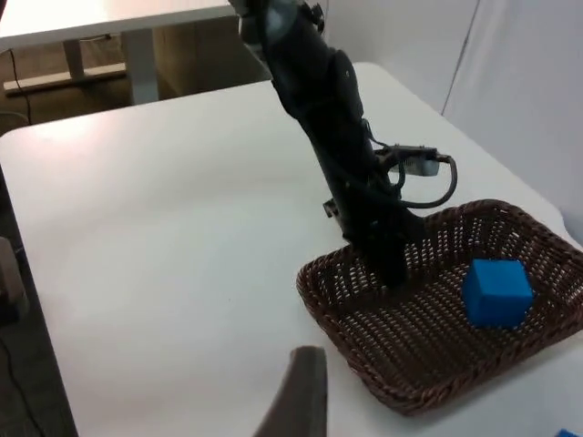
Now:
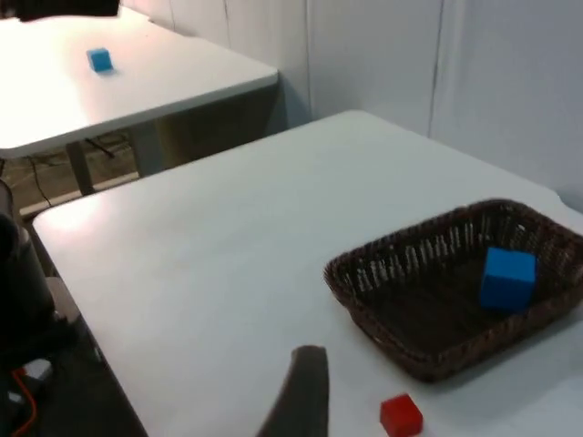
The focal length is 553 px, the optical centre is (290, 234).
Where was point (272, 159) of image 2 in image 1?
[270, 112]
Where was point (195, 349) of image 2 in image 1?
[145, 337]
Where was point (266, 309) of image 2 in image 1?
[229, 301]
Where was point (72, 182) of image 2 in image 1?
[62, 61]
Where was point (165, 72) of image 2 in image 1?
out of view
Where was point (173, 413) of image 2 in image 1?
[109, 412]
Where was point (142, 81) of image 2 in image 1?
out of view
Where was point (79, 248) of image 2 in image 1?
[42, 186]
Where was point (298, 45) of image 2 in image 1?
out of view
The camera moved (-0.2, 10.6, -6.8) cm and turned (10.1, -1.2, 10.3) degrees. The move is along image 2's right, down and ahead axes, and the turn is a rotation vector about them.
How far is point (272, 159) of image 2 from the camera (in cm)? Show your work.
In image 1: (270, 112)
Lens distortion: small
With the camera's turn undone = (270, 112) rotated by (-10.1, 1.2, -10.3) degrees = (270, 215)
Shift in y = 215 − 159 = 56 px
Pixels from centre = 215 − 234 = -19 px
Depth = (focal length × move down − pixels from centre × move ahead) ÷ shift = (553 × 10.6 − (-19) × (-6.8)) ÷ 56 = (5861.8 − 129.2) ÷ 56 = 5732.6 ÷ 56 = 102.4 cm
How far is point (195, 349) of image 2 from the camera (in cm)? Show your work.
In image 1: (145, 337)
Lens distortion: small
With the camera's turn undone = (145, 337) rotated by (-10.1, 1.2, -10.3) degrees = (180, 466)
Shift in y = 466 − 349 = 117 px
Pixels from centre = 466 − 234 = 232 px
Depth = (focal length × move down − pixels from centre × move ahead) ÷ shift = (553 × 10.6 − 232 × (-6.8)) ÷ 117 = (5861.8 − (-1577.6)) ÷ 117 = 7439.4 ÷ 117 = 63.6 cm
